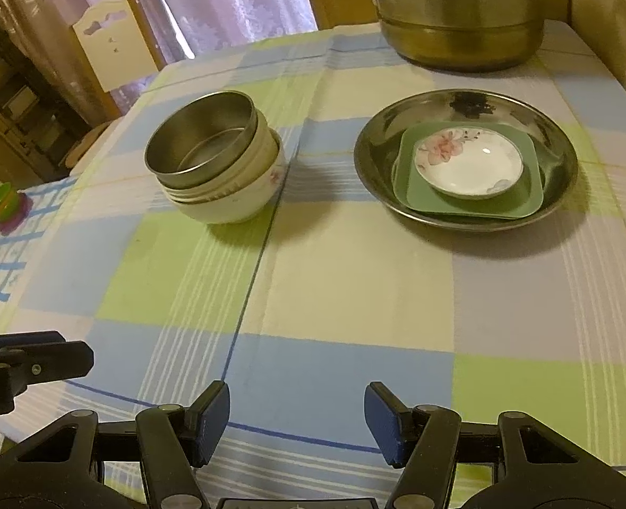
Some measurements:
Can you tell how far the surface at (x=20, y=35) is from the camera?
Roughly 153.5 cm.
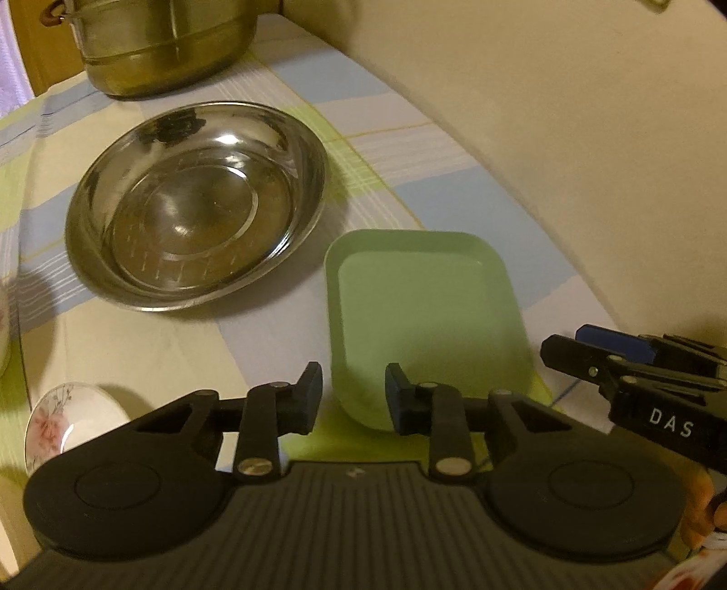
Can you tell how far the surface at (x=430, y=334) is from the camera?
Roughly 22.4 cm.
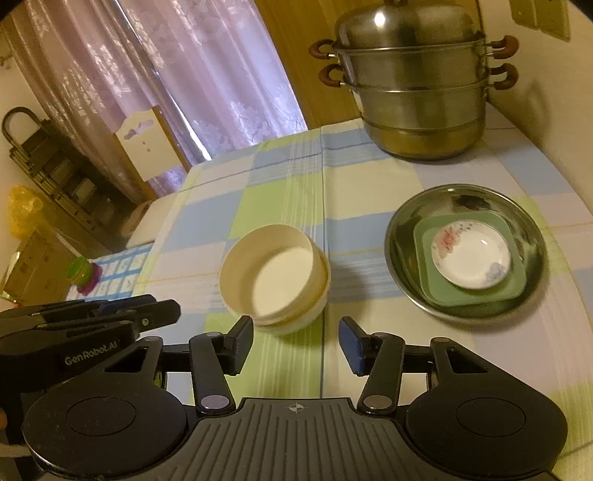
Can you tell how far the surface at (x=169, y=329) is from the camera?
Roughly 40.5 cm.
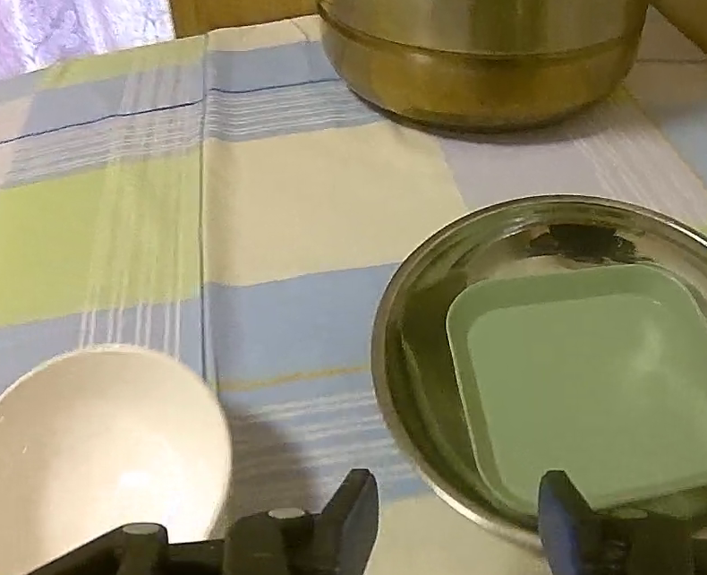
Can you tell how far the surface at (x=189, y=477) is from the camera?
Roughly 27.9 cm.
